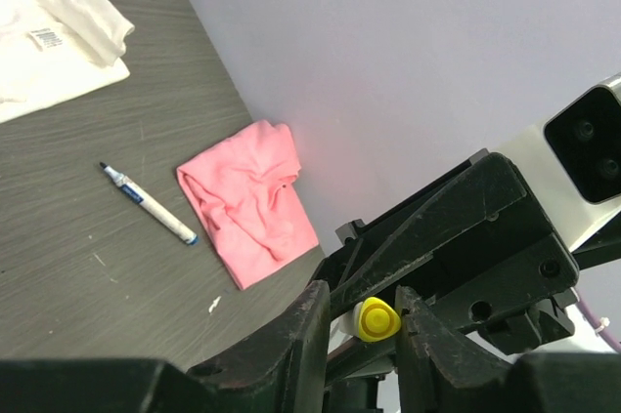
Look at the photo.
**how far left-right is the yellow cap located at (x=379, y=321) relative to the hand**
0.6 cm to the right.

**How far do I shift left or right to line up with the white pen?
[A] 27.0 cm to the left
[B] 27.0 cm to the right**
A

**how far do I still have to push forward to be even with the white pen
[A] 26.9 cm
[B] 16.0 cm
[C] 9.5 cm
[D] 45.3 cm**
A

